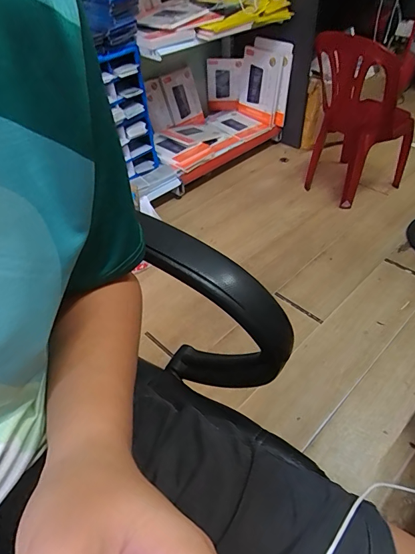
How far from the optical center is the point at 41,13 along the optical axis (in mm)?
182

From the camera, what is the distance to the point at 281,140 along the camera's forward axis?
200.7cm

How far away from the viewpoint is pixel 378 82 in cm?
167.1

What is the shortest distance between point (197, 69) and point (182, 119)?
379 millimetres

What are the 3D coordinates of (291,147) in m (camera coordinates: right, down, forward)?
(0.432, -0.663, 1.964)

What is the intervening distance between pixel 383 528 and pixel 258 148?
1820 mm

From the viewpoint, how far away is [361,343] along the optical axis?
3.677 feet

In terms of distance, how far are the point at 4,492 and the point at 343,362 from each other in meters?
0.99

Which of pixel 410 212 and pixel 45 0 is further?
pixel 410 212

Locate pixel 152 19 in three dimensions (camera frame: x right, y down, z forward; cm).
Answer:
(-20.4, -96.4, 146.0)

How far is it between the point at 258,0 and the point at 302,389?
160.6cm

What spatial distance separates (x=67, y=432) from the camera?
0.738 ft

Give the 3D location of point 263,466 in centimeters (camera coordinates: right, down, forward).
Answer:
(5.1, 17.4, 34.8)

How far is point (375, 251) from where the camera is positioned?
1.37 m

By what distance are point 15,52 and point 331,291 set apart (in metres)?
1.21

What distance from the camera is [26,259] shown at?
20.7 centimetres

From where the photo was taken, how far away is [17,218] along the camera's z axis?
198mm

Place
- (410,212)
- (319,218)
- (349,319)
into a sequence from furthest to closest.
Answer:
(319,218), (410,212), (349,319)

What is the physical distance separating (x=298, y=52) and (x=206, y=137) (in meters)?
0.55

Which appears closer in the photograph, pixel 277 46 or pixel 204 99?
pixel 277 46

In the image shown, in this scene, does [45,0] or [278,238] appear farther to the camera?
[278,238]

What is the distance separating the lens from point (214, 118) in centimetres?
192.1

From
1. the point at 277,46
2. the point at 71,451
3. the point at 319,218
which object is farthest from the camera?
the point at 277,46
